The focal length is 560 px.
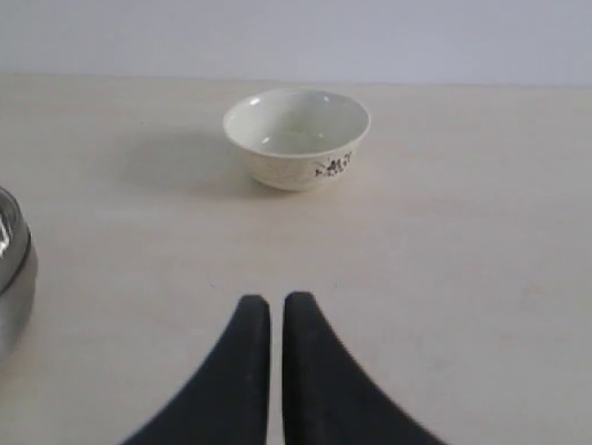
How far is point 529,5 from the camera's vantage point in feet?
1.952

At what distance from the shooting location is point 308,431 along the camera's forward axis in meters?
0.072

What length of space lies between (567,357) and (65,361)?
0.989 ft

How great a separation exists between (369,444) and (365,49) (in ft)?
2.042

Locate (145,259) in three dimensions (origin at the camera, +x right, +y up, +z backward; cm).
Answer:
(-11.4, -2.8, -42.8)

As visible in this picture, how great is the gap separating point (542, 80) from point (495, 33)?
8.1 cm

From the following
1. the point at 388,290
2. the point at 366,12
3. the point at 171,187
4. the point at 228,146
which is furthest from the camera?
the point at 366,12

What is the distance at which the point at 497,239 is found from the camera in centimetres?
43.6

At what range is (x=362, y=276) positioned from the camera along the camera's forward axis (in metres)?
0.405

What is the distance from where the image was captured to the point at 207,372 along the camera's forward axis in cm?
8.6

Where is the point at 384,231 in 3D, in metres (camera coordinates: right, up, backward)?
(0.069, -0.007, -0.447)

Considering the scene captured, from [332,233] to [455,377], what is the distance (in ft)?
0.490

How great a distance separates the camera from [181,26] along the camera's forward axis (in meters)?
0.651

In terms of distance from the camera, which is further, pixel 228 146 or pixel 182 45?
pixel 182 45

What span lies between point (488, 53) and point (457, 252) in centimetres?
31.2

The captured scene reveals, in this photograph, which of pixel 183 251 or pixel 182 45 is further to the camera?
pixel 182 45

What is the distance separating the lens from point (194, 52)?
669 millimetres

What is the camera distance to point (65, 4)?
649 mm

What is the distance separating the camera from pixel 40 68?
70.7 centimetres

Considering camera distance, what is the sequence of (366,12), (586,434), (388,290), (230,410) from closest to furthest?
(230,410)
(586,434)
(388,290)
(366,12)

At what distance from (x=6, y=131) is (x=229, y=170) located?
0.879 feet

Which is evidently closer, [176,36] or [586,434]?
[586,434]

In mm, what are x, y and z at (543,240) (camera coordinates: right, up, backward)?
(185, -13, -433)
